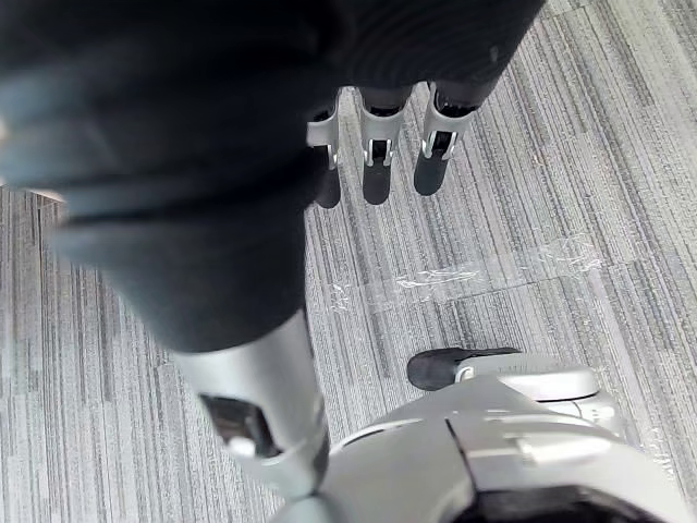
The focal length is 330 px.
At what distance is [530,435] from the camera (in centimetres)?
11.0

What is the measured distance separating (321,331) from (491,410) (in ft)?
1.629

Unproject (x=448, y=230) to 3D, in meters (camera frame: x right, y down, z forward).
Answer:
(0.192, -0.076, 0.585)

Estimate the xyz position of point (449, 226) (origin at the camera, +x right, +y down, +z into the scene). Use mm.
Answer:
(194, -84, 586)

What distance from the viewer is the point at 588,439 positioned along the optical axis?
0.108 m

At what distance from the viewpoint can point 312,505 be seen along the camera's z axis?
84 millimetres

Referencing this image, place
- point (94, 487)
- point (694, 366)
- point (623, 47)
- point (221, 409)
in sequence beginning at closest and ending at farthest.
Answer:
point (221, 409), point (694, 366), point (623, 47), point (94, 487)

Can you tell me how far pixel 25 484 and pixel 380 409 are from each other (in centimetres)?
85.7

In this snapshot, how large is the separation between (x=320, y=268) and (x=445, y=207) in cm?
25.7

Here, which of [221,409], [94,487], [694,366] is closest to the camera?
[221,409]

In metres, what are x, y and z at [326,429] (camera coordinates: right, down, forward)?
(-0.003, 0.036, 0.076)

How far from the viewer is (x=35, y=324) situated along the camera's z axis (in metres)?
0.817

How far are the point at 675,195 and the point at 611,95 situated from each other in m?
0.195

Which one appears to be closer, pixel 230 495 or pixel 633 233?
pixel 633 233

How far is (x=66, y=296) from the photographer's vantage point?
79.8cm

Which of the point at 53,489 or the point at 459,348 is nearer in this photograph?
the point at 459,348

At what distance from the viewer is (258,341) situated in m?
0.055

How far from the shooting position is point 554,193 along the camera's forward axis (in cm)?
55.3

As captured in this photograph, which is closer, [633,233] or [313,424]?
[313,424]

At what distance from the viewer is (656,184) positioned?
512mm

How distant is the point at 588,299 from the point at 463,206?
243 millimetres

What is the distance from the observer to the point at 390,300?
23.22 inches
